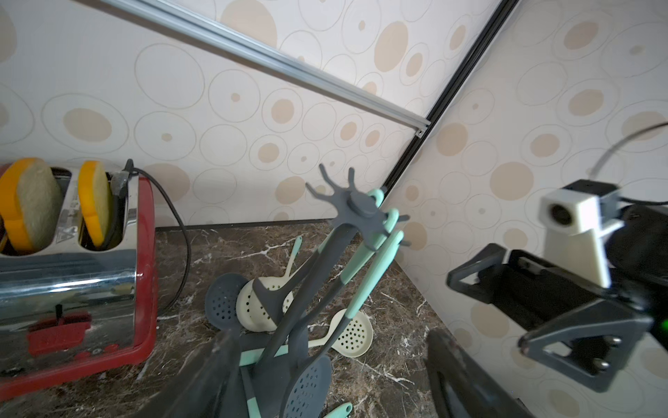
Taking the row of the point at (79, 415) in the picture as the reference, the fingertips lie above it.
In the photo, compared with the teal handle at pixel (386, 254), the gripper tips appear lower.
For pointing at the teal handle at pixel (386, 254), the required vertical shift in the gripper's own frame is down.
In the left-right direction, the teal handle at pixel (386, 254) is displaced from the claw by 4.4 centimetres to the right.
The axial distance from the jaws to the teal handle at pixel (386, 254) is 9.1 centimetres.
